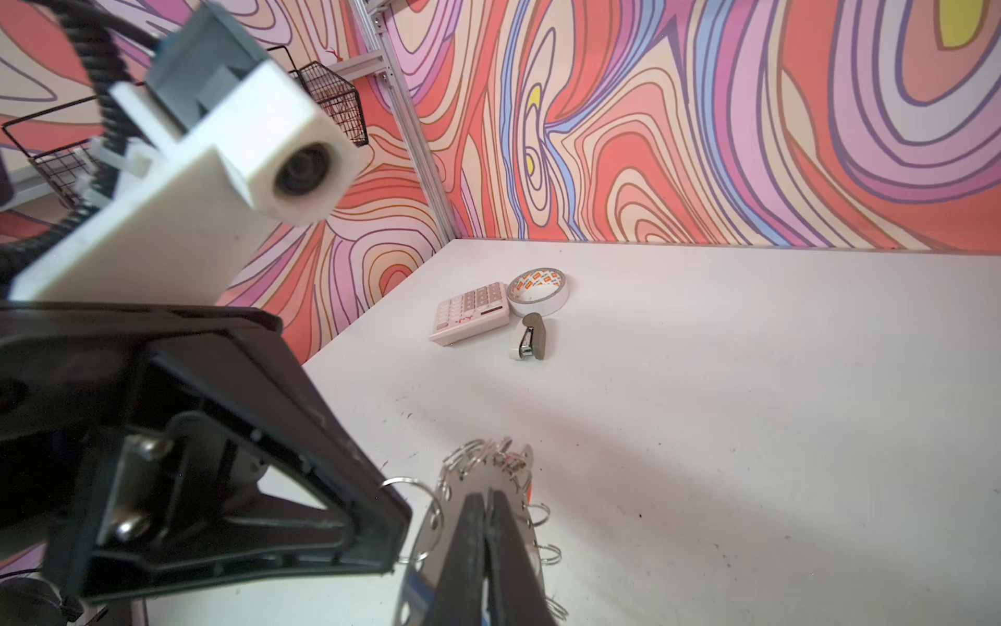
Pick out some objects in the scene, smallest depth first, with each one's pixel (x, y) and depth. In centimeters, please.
1. roll of tape: [542, 291], 52.1 cm
2. pink calculator: [483, 309], 52.7 cm

